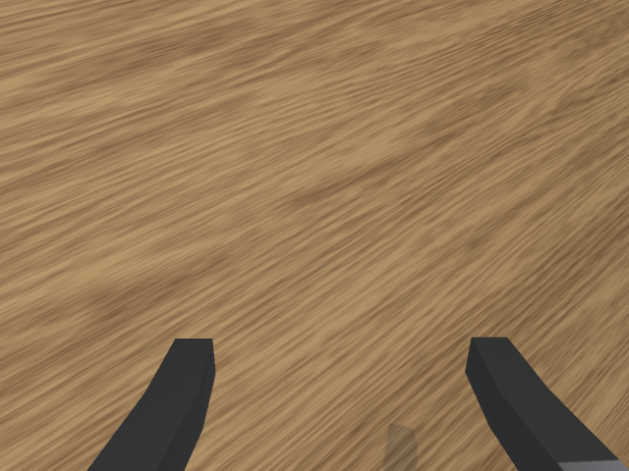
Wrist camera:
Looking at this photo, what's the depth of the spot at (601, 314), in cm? It's roughly 20.7 cm from the lens.
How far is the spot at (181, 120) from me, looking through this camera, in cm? Estimated at 13.9 cm.
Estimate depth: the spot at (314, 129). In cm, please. The depth is 15.8 cm.
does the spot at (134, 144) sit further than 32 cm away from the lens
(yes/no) no
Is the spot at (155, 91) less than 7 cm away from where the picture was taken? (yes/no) no
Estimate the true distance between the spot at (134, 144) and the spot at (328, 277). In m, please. It comes to 0.069 m.
